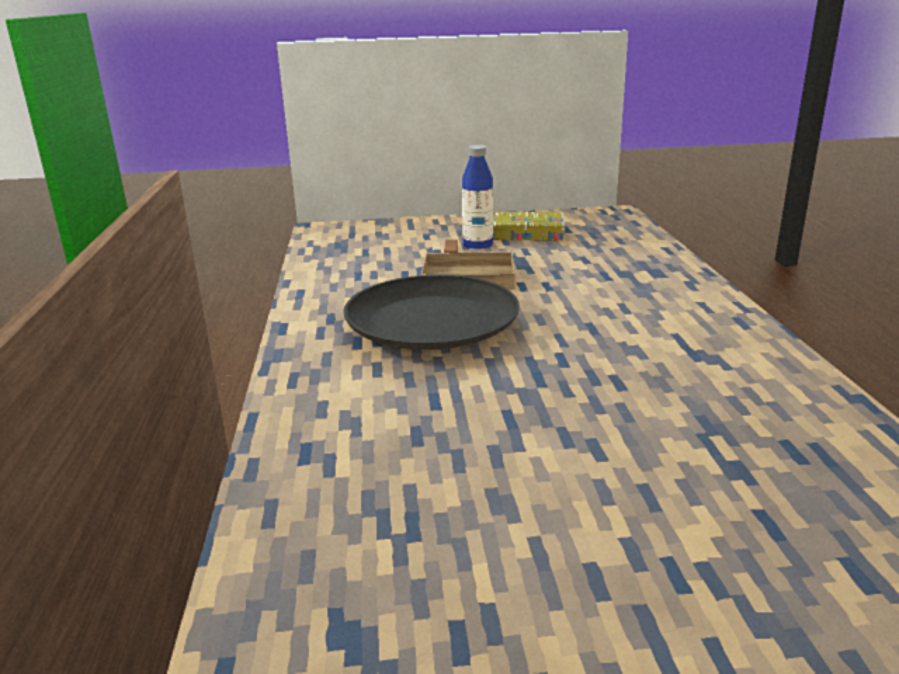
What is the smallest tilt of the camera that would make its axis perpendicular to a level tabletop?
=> 65°.
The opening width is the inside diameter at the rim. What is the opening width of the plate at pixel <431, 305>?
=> 22.8 cm.
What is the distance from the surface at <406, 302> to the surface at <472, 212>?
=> 28.1 cm.
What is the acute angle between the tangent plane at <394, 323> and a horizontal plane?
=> 0°.
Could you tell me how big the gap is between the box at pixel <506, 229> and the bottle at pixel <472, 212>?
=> 0.8 cm.
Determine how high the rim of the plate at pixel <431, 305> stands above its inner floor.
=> 2.2 cm.
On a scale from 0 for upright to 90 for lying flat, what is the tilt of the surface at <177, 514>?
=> 0°.
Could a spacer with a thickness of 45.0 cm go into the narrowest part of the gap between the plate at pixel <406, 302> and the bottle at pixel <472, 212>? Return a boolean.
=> False
